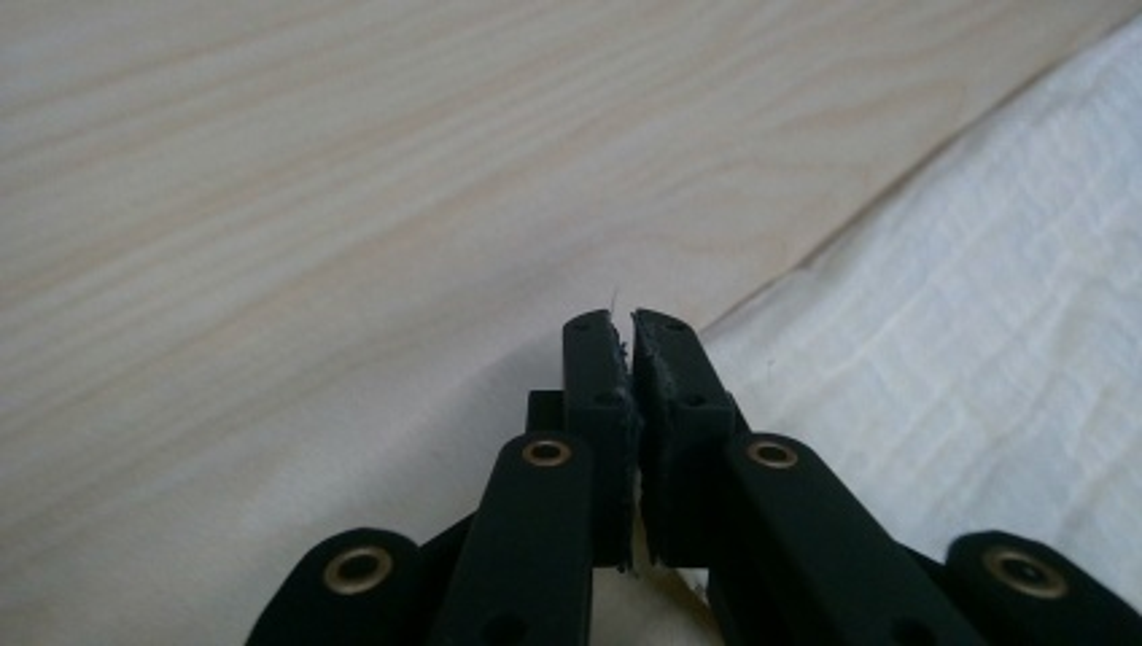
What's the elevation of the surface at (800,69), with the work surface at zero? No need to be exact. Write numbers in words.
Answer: zero inches
